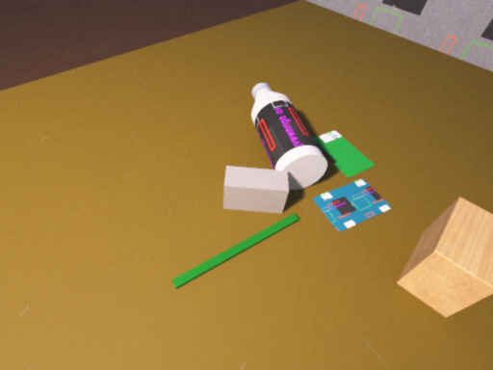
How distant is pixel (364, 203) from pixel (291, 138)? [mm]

126 mm.

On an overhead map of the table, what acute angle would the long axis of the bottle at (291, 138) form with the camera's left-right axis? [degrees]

75 deg.

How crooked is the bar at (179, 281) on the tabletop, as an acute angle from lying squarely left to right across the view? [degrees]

34 deg.

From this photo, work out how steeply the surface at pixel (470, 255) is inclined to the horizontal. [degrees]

0 deg.

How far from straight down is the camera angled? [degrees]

41 deg.

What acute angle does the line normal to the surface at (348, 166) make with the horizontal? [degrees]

90 deg.

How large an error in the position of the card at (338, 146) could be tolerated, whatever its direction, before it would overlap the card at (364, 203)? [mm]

9 mm.

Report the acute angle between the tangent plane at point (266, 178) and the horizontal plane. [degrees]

0 deg.

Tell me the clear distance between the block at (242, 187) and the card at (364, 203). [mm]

40 mm.

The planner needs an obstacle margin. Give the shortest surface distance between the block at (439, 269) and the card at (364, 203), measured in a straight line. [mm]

44 mm.

